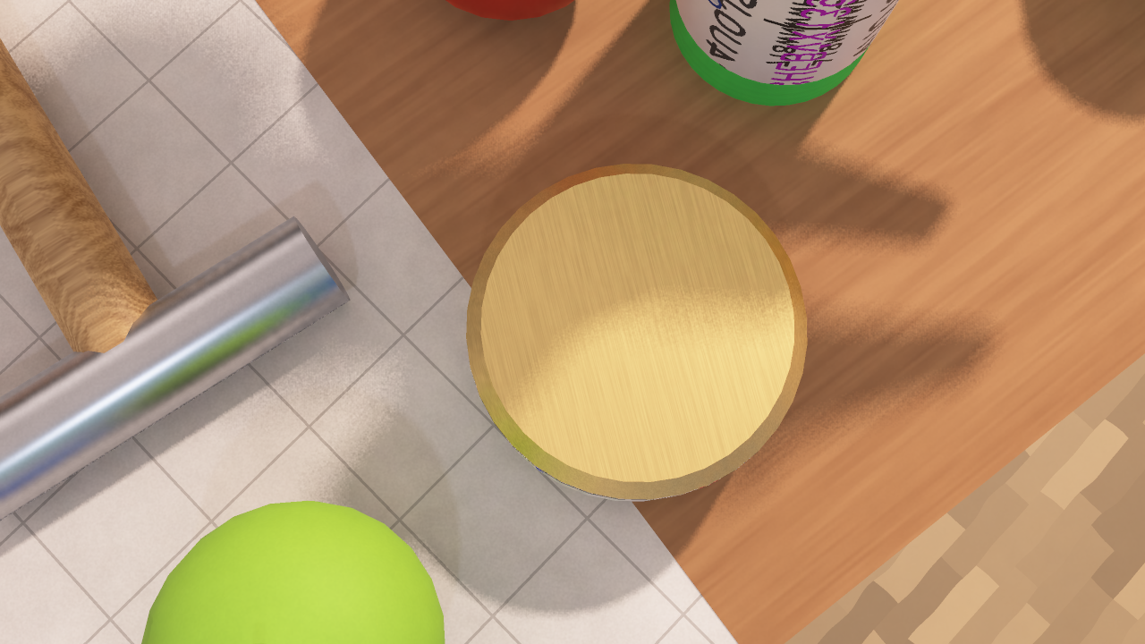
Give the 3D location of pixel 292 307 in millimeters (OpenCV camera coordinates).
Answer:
(-72, -4, 269)

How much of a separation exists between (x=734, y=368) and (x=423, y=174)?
0.108 m

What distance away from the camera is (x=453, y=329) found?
11.44 inches

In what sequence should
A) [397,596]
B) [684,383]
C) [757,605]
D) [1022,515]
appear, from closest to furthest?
[397,596] < [684,383] < [757,605] < [1022,515]

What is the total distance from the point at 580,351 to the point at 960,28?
156 mm

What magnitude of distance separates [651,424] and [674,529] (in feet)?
0.145

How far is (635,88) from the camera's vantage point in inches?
11.96

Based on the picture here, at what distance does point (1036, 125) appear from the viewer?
0.302 meters

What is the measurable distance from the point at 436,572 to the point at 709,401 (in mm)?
89

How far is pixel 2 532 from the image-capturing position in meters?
0.280

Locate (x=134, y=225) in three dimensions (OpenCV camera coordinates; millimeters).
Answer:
(-124, -27, 296)

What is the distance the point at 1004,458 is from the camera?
0.284 metres

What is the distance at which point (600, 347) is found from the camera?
254 mm

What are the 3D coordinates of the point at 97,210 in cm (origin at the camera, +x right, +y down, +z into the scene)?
(-12.7, -3.0, 28.0)

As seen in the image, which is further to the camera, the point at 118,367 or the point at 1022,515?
the point at 1022,515

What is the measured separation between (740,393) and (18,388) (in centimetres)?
18.3

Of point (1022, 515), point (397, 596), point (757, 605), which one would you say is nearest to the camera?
point (397, 596)

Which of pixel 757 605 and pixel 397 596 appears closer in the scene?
pixel 397 596

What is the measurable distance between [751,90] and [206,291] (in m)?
0.158

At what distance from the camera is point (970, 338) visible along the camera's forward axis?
290 millimetres

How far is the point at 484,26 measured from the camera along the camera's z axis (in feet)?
1.007

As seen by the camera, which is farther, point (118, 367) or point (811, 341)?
point (811, 341)

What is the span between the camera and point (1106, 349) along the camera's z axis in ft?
0.951
